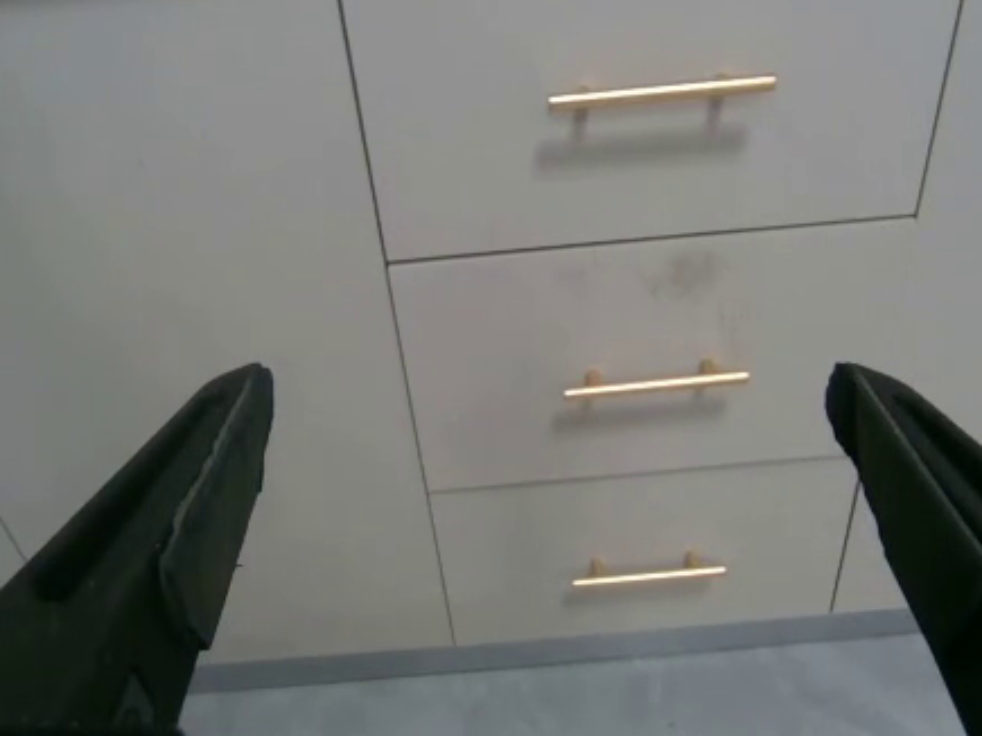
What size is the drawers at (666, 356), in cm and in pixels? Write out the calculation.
Real size ≈ 41.6 cm
Edge pixels: (414, 378), (900, 336)
Apparent size = √((900 − 414)² + (378 − 336)²) = 488 px
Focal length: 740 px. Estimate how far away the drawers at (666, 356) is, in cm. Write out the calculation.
Depth = focal length × real size / apparent size = 740 × 41.6 / 488 = 63.1 cm
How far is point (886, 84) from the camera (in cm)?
51.7
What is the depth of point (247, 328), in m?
0.600
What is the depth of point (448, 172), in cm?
53.5
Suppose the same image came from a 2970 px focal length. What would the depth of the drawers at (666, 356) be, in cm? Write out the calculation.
Depth = focal length × real size / apparent size = 2970 × 41.6 / 488 = 253.2 cm
